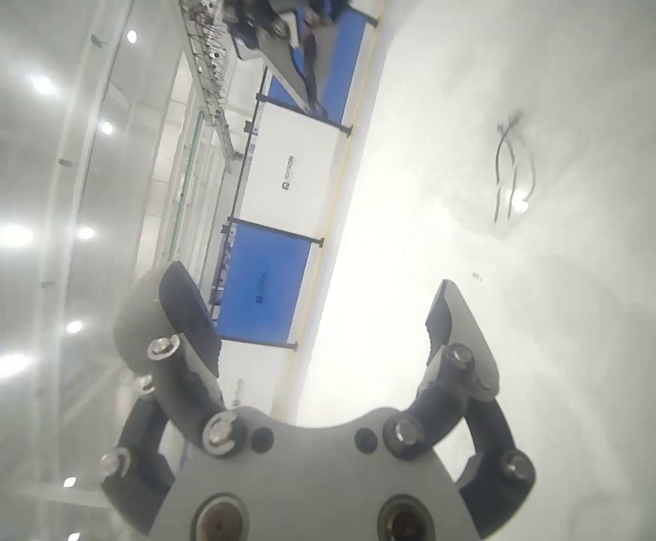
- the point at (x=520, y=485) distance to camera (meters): 0.06
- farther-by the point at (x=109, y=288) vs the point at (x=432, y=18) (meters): 2.89
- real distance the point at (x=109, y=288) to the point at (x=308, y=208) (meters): 3.08
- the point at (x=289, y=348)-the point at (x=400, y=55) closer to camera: point at (x=400, y=55)
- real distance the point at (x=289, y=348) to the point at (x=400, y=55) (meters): 3.02
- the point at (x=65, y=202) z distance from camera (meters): 2.48
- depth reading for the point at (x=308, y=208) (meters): 2.74
